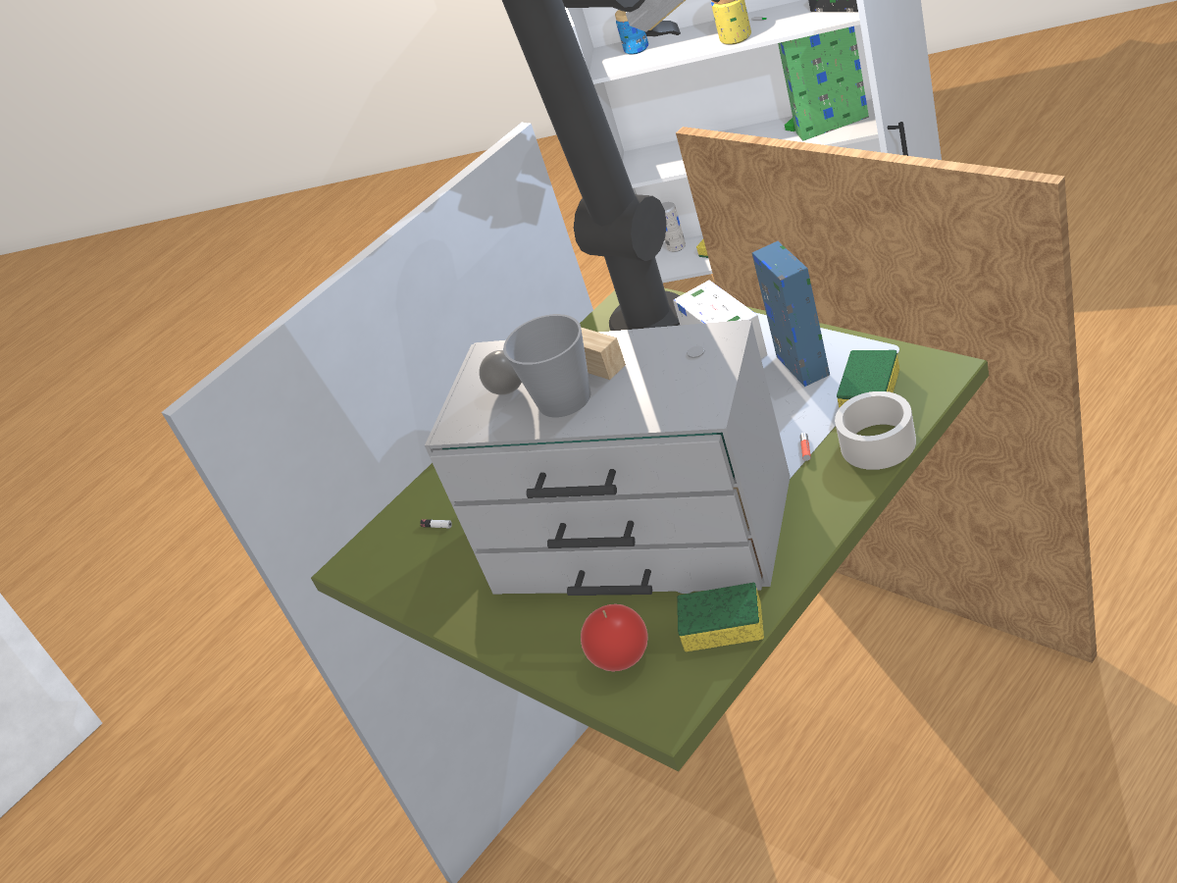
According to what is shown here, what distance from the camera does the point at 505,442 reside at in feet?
5.109

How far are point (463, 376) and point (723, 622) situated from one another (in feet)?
1.424

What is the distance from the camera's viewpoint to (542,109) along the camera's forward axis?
4.514 m

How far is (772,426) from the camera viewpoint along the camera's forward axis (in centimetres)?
167.1

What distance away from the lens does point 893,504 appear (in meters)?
2.498

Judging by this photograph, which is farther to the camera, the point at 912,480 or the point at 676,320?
the point at 912,480

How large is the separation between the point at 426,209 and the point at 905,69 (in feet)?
4.973

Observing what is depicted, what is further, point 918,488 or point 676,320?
point 918,488

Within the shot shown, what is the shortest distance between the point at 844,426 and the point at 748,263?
0.640m

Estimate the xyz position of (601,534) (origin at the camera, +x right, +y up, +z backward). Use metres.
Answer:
(0.015, -0.108, -1.606)

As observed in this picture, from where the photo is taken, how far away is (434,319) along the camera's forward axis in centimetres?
207.2

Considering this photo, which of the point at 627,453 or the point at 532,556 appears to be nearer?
the point at 627,453

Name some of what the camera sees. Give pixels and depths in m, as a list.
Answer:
- ball [498,374]: 1.587 m
- sponge [719,617]: 1.556 m

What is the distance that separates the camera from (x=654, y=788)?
8.150ft

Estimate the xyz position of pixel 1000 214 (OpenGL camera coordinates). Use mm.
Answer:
(574, 316, -1917)

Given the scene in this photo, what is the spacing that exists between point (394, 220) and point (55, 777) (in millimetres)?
2130

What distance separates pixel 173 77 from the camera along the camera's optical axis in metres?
4.549

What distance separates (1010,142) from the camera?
3774 mm
